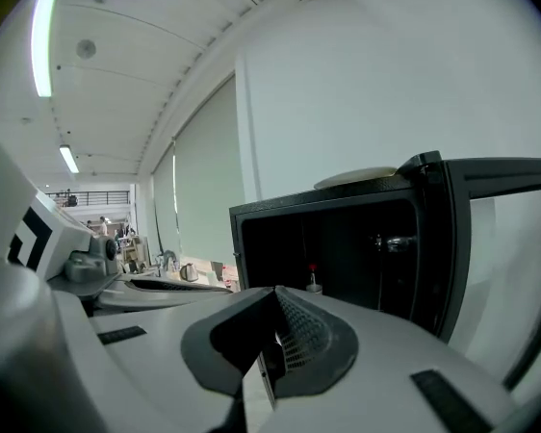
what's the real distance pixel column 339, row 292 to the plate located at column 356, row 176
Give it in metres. Around 0.475 m.
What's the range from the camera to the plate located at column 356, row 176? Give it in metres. It's about 0.183 m away.
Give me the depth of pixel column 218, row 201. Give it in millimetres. It's about 1256 mm away.
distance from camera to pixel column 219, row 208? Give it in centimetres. That's 124.1 cm.
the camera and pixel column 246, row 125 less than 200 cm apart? yes
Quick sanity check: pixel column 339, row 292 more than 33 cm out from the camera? yes
